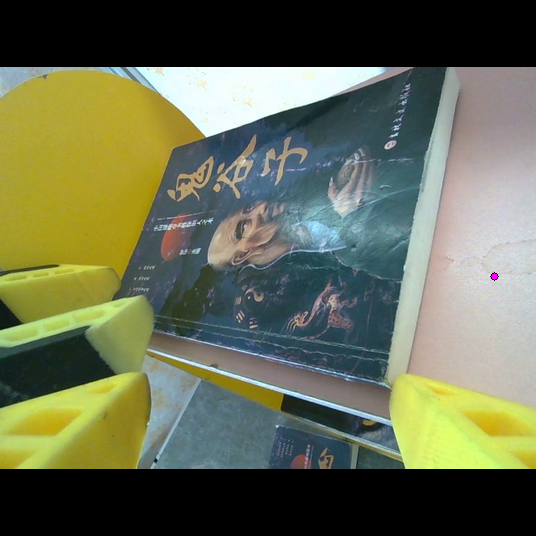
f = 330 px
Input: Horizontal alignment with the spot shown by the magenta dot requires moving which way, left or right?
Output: Right
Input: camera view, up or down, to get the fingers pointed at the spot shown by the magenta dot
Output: Up
